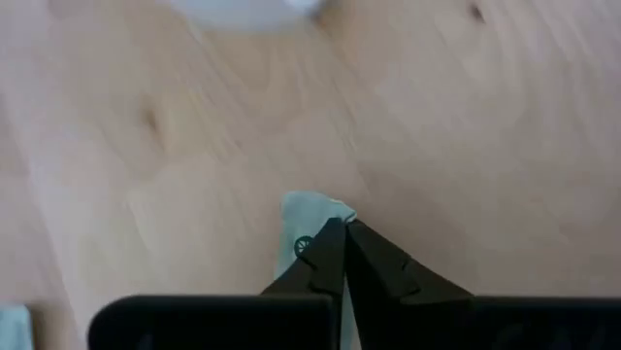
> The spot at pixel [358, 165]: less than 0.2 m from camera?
Yes.
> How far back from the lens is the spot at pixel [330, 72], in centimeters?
9.8
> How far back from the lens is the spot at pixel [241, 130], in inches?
4.1
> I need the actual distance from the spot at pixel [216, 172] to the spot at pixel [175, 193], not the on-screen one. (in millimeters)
17
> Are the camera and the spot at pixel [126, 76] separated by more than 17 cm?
No.
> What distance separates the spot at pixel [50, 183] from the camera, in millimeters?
121
